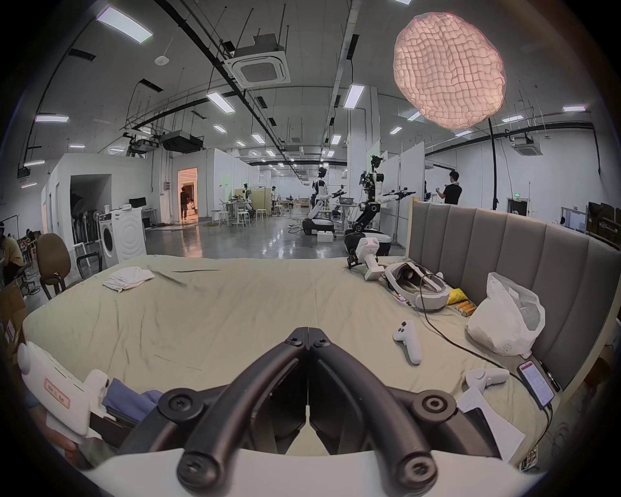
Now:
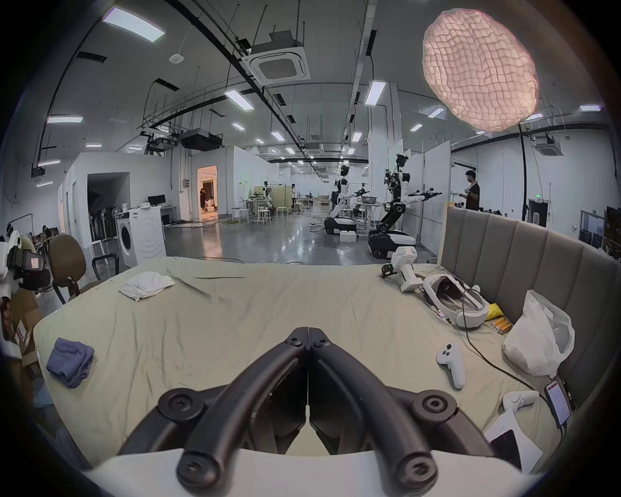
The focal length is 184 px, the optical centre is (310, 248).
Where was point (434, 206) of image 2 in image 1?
[409, 205]
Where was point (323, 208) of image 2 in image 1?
[303, 210]
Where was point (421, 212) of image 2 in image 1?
[397, 212]
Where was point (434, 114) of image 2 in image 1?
[413, 117]
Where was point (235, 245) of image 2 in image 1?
[215, 247]
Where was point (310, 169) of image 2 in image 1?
[291, 172]
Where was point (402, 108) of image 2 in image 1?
[381, 111]
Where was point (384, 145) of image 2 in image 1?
[363, 148]
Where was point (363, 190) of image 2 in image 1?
[341, 191]
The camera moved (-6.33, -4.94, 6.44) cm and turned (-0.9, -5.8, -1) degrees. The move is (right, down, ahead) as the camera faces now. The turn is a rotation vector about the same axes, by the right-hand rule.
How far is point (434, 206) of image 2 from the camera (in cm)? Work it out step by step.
In image 1: (409, 205)
Lens distortion: too large to triangulate
Depth ≈ 250.8 cm
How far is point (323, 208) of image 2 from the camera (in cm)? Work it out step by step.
In image 1: (303, 210)
Lens distortion: small
With the camera's turn undone = (303, 210) rotated by (0.9, 5.8, 1) degrees = (322, 207)
Shift in x = 322 - 323 = -1 px, too small to triangulate
Depth ≈ 671.2 cm
